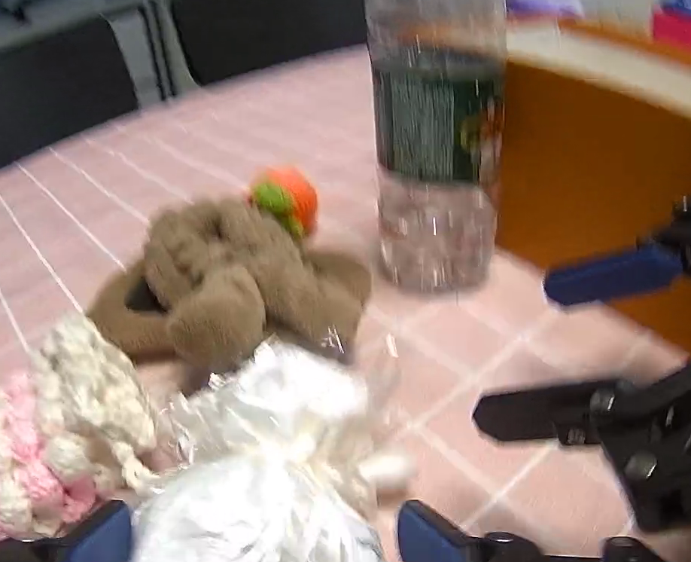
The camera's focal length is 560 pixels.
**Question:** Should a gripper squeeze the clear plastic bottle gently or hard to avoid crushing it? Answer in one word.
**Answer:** Gently

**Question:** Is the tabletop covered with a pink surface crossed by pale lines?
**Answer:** Yes, it is pink with pale lines.

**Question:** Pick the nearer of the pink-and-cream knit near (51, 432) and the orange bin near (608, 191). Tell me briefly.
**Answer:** The pink-and-cream knit.

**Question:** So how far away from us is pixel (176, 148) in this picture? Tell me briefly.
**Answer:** Pixel (176, 148) sits about 0.479 m away.

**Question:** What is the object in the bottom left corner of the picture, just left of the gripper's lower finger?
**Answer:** It is a pink and cream knitted or crocheted item.

